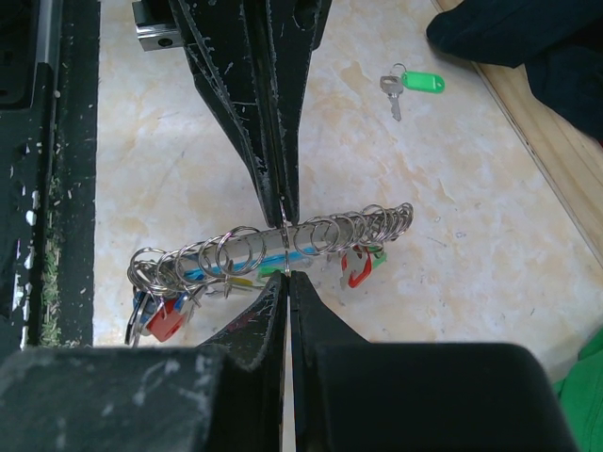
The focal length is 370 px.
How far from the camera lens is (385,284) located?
0.311 meters

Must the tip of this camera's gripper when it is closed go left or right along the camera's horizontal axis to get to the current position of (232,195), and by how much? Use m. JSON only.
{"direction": "left", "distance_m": 0.055}

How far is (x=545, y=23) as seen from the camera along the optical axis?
329mm

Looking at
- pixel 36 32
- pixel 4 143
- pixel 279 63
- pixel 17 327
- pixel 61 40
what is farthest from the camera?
pixel 61 40

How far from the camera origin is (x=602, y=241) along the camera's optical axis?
1.128 ft

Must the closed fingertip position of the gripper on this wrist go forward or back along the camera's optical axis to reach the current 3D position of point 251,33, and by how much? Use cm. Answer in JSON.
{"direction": "back", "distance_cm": 3.6}

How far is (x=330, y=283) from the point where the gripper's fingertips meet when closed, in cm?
15.9

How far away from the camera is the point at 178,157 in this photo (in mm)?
318

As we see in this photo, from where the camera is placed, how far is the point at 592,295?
1.116 ft

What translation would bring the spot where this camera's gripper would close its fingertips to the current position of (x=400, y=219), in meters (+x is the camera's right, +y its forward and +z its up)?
(0.062, 0.066, 0.026)

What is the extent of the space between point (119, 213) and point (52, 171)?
7.5cm

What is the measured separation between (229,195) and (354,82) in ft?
0.584

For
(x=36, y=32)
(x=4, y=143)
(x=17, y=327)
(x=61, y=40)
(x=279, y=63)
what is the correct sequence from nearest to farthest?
(x=279, y=63) → (x=17, y=327) → (x=4, y=143) → (x=36, y=32) → (x=61, y=40)

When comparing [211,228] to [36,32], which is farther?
[36,32]

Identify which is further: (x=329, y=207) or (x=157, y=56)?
(x=157, y=56)

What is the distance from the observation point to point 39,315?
27.1 centimetres

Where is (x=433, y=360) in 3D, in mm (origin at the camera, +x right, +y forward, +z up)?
(12, 34, -12)

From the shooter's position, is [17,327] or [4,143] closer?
[17,327]

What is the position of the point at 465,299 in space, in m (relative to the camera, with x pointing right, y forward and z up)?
(0.143, 0.318, -0.061)

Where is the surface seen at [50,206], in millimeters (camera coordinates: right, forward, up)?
(-205, 299, 18)

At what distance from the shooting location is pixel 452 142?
37.0 cm

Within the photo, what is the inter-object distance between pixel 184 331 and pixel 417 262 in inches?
7.91

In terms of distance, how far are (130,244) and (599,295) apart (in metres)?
0.419

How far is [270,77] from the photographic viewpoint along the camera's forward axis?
0.121 metres

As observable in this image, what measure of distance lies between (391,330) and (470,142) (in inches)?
8.32

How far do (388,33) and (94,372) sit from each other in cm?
45.2

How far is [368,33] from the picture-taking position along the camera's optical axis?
40.0cm
